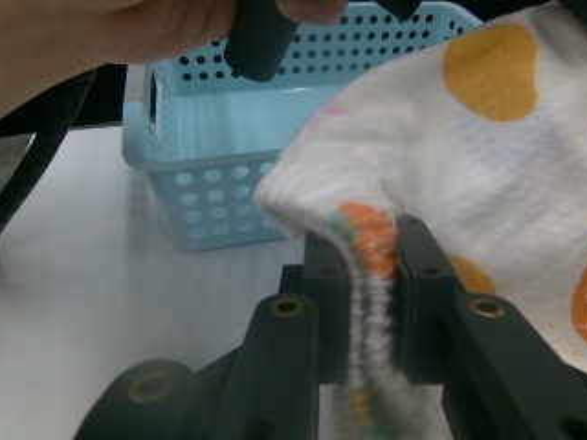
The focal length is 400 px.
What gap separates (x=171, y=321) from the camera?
0.24 m

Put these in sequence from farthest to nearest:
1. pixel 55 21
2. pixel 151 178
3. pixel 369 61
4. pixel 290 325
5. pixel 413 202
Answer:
pixel 369 61 > pixel 151 178 > pixel 55 21 > pixel 413 202 > pixel 290 325

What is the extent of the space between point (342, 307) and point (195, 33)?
0.12m

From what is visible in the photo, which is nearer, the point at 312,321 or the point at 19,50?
the point at 312,321

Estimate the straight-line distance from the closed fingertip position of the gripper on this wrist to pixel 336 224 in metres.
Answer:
0.03

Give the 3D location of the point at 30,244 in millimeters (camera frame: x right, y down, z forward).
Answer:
(-174, 16, 279)

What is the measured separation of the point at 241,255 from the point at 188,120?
16.1 cm

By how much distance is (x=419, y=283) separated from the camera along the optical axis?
0.233 feet

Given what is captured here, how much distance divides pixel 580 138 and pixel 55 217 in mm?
313

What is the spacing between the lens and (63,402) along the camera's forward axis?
21.1cm

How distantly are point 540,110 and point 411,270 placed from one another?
0.08 metres

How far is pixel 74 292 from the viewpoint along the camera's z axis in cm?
25.4

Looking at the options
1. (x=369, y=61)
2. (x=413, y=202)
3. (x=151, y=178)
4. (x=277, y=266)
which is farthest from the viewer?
(x=369, y=61)

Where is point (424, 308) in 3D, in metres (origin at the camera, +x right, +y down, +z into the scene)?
(0.024, 0.016, 0.072)

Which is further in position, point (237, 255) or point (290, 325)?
point (237, 255)

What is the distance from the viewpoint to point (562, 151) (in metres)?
0.11

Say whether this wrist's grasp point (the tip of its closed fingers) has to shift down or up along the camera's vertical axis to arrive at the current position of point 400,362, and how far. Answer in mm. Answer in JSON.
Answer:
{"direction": "down", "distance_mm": 23}

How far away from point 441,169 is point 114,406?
0.312ft

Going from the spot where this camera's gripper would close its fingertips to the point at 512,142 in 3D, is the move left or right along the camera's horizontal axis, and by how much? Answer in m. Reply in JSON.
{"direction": "right", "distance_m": 0.046}

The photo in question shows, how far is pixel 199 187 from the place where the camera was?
8.88 inches

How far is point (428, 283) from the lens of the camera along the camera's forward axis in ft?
0.23

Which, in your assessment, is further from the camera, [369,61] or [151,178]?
[369,61]

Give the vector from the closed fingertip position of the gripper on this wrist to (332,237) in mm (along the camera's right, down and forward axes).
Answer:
(-9, -2, -22)

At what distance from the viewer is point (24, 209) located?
0.30 metres

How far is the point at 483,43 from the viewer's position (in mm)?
119

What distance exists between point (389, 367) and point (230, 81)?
360mm

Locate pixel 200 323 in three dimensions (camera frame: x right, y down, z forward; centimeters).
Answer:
(-5.4, 6.1, 24.0)
